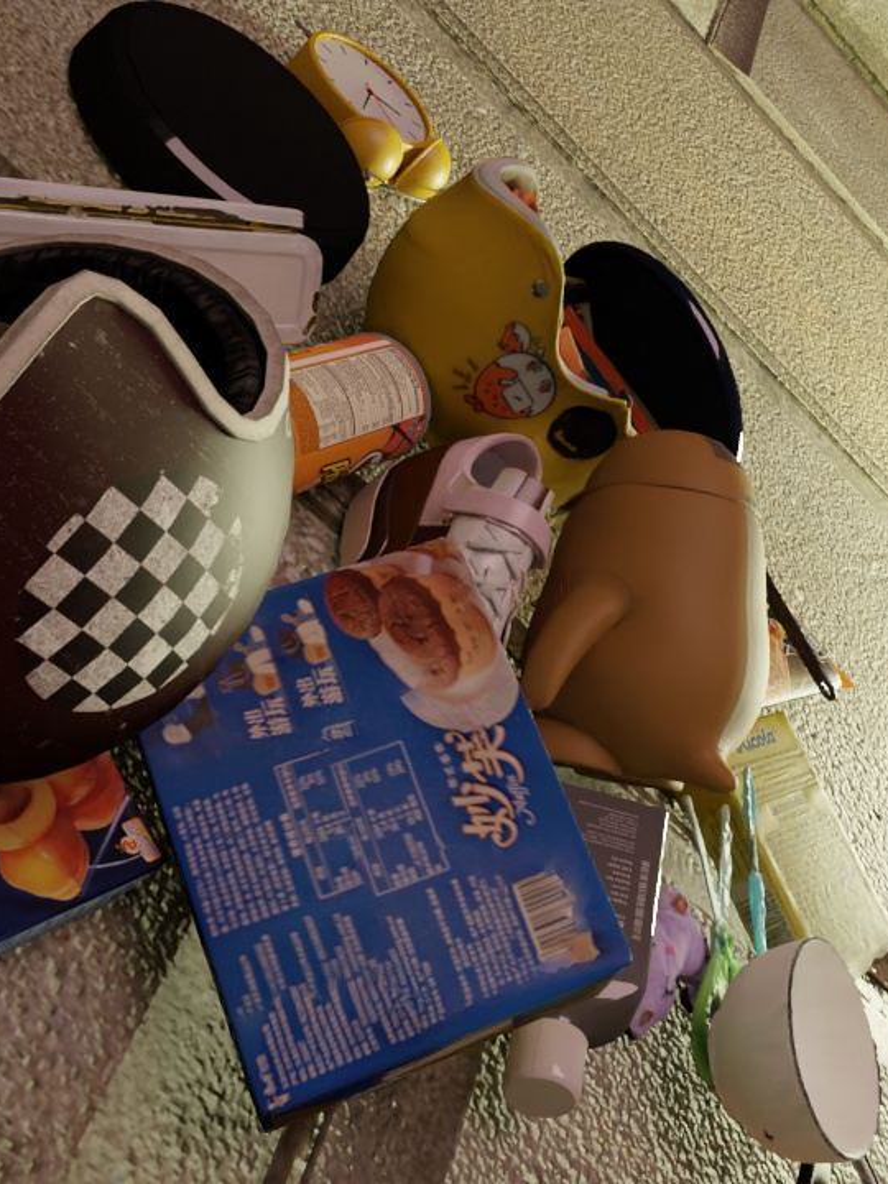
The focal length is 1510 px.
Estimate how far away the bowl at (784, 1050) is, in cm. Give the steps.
Endpoints: (803, 938), (803, 1163)
Real span ≈ 11.9 cm
Span in the image = 1163 - 938 = 225 px
Depth = focal length * real span / span in the image = 1510 * 11.9 / 225 = 79.9 cm
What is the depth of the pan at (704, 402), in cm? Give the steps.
Endpoints: (565, 271), (834, 688)
Real span ≈ 34.3 cm
Span in the image = sqrt((834 - 565)^2 + (688 - 271)^2) = 496 px
Depth = focal length * real span / span in the image = 1510 * 34.3 / 496 = 104.4 cm
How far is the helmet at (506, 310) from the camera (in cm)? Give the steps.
Endpoints: (426, 202), (564, 505)
Real span ≈ 21.0 cm
Span in the image = sqrt((564 - 426)^2 + (505 - 202)^2) = 333 px
Depth = focal length * real span / span in the image = 1510 * 21.0 / 333 = 95.2 cm
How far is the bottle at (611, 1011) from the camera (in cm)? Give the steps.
Endpoints: (624, 795), (554, 1117)
Real span ≈ 16.3 cm
Span in the image = sqrt((624 - 554)^2 + (1117 - 795)^2) = 330 px
Depth = focal length * real span / span in the image = 1510 * 16.3 / 330 = 74.6 cm
